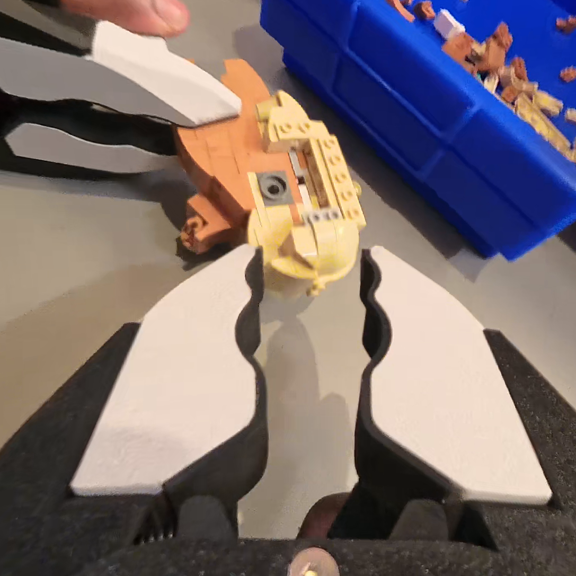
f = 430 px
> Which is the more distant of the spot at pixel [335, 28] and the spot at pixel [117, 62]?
spot at pixel [335, 28]
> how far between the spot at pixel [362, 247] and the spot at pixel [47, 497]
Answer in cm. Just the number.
18.8
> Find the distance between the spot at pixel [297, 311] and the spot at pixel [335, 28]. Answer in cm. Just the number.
14.7
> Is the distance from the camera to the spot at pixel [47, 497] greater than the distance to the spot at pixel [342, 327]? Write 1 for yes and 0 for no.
0
